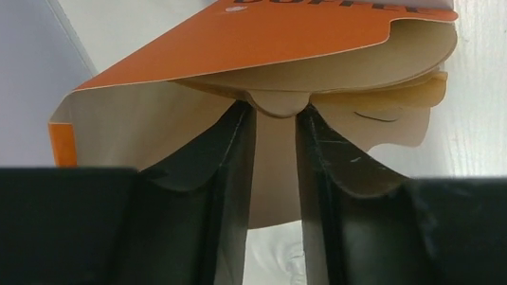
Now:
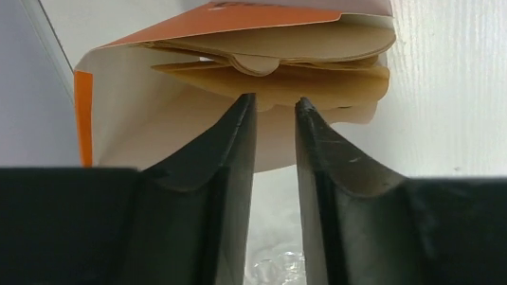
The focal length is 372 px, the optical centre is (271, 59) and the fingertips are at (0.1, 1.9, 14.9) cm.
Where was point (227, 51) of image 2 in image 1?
[242, 87]
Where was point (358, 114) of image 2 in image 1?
[406, 132]
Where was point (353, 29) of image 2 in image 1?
[404, 39]
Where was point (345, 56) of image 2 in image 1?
[393, 80]
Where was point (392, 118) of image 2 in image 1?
[448, 127]
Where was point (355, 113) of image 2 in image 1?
[402, 130]
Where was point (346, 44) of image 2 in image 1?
[394, 58]
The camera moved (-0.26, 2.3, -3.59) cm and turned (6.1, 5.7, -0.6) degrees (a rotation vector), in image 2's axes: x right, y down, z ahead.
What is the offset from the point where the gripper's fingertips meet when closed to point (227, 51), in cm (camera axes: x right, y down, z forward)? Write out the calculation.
Match in image 1: (242, 87)
Lens distortion: small
Without the rotation = (242, 87) rotated by (-6.1, -5.7, 0.6) degrees = (203, 127)
Parallax in y = 127 - 51 = 76 px
Pixels from centre = 127 - 59 = 68 px
Depth = (focal length × move down - pixels from centre × move ahead) / parallax = (372 × 2.3 - 68 × (-3.59)) / 76 = (855.6 - (-244.12)) / 76 = 1099.72 / 76 = 14.5 cm
Right of the camera = (x - centre x) × depth / focal length = (227 - 271) × 14.5 / 372 = -1.7 cm
Down from the camera = (y - centre y) × depth / focal length = (51 - 59) × 14.5 / 372 = -0.3 cm
From the fingertips = (right, down, depth) - fingertips = (-1.7, -0.3, 14.5) - (0.1, 1.9, 14.9) = (-1.8, -2.2, -0.4) cm
Would closing now pinch that exact spot? maybe
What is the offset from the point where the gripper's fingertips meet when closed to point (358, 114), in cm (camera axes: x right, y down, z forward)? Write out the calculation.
Match in image 1: (406, 132)
Lens distortion: small
Without the rotation = (406, 132) rotated by (-6.1, -5.7, 0.6) degrees = (367, 172)
Parallax in y = 172 - 114 = 58 px
Pixels from centre = 172 - 59 = 113 px
Depth = (focal length × move down - pixels from centre × move ahead) / parallax = (372 × 2.3 - 113 × (-3.59)) / 58 = (855.6 - (-405.67)) / 58 = 1261.27 / 58 = 21.7 cm
Right of the camera = (x - centre x) × depth / focal length = (358 - 271) × 21.7 / 372 = 5.1 cm
Down from the camera = (y - centre y) × depth / focal length = (114 - 59) × 21.7 / 372 = 3.2 cm
From the fingertips = (right, down, depth) - fingertips = (5.1, 3.2, 21.7) - (0.1, 1.9, 14.9) = (5.0, 1.3, 6.8) cm
Would closing now pinch that exact spot? no
